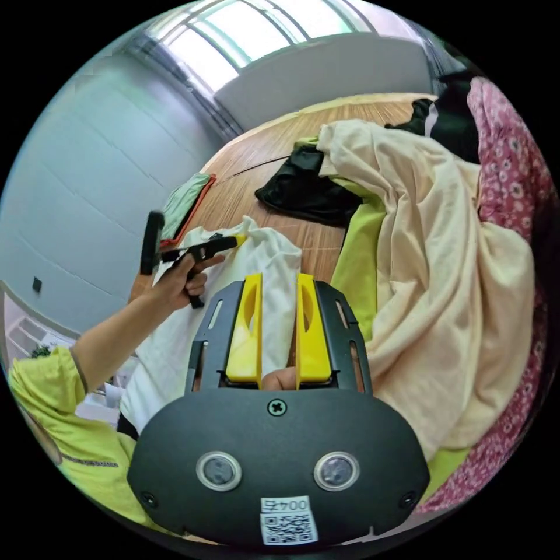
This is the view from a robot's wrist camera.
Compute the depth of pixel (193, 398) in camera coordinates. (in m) 0.045 metres
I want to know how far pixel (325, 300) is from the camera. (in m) 0.092 metres
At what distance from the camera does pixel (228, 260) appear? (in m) 0.326 metres
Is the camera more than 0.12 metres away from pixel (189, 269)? yes
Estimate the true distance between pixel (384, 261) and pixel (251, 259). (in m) 0.217 metres
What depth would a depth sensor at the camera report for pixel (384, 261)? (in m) 0.168 metres
